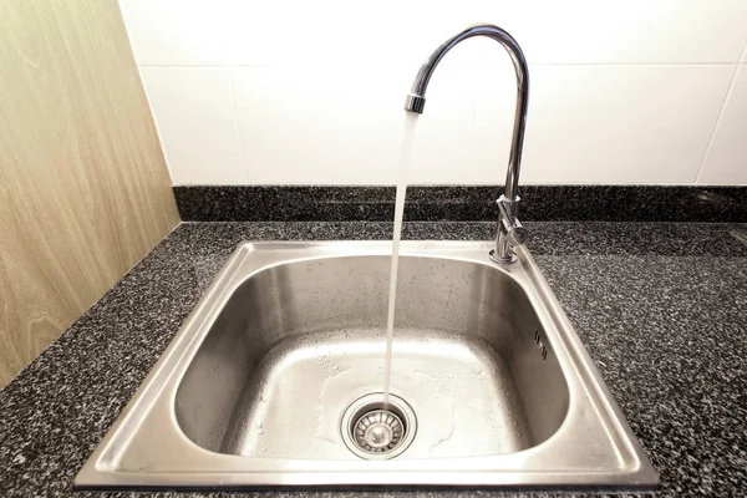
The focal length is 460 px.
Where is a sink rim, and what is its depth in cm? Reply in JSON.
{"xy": [397, 469], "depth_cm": 44.6}
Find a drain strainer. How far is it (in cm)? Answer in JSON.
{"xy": [379, 426], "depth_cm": 69.5}
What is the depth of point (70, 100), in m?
0.613
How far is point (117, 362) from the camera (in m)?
0.557
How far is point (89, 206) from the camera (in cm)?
64.0
